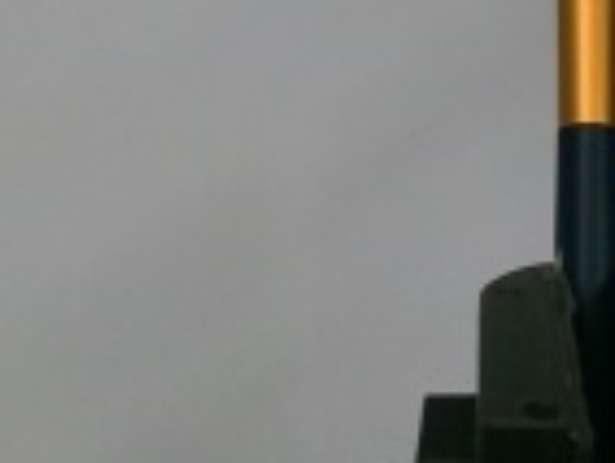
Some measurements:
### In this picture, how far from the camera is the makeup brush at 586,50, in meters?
Looks like 0.093 meters.

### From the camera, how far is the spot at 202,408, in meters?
It's 0.214 meters away.

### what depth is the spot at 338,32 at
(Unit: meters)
The spot at 338,32 sits about 0.294 meters away.

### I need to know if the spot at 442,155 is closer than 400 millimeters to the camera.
Yes.

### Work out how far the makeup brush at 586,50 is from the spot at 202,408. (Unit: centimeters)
approx 14.3 centimeters

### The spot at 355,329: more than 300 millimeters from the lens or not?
No.

